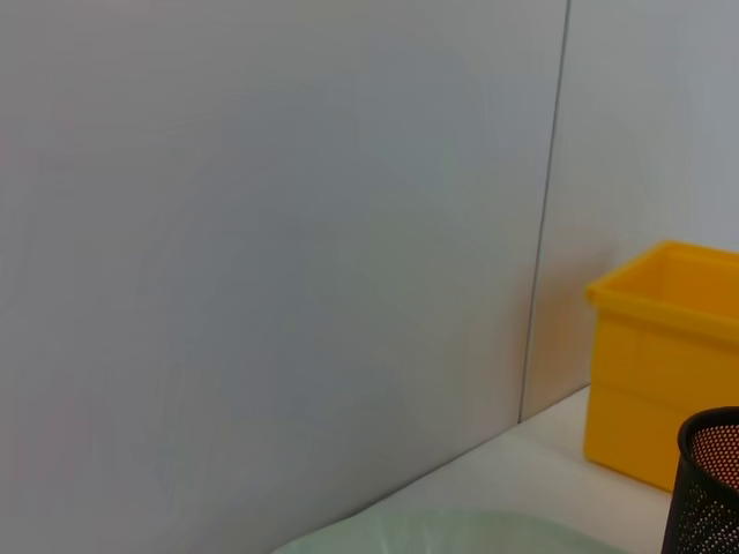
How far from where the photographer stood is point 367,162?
0.326 metres

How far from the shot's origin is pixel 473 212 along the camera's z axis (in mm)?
394

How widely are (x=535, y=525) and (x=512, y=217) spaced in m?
0.183

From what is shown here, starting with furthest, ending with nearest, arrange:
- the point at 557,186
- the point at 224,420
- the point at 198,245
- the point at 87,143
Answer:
1. the point at 557,186
2. the point at 224,420
3. the point at 198,245
4. the point at 87,143

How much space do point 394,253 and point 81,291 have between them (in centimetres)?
15.9

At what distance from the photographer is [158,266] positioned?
0.868ft

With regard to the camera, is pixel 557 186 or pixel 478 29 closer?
pixel 478 29

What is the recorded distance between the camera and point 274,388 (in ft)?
1.059

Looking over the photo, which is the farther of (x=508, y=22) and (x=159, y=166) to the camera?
(x=508, y=22)

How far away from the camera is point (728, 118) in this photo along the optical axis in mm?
615

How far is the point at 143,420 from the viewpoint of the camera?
278 millimetres

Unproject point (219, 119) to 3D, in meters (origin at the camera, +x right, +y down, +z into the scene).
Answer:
(-0.053, -0.061, 0.267)

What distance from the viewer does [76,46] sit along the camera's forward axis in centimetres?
22.5

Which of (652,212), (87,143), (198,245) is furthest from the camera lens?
(652,212)

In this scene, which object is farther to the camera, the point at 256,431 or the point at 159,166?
the point at 256,431

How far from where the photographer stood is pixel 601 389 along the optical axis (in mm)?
426

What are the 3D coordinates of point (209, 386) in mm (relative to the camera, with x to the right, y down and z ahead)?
(-64, 45, 297)

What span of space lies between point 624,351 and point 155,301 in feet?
0.892

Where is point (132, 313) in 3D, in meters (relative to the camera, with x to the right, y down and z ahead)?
(-0.085, 0.012, 0.262)

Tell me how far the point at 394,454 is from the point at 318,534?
7.0 centimetres

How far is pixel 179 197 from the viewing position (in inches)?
10.35

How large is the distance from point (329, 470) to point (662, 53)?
368mm

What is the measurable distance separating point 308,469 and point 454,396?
0.375 ft
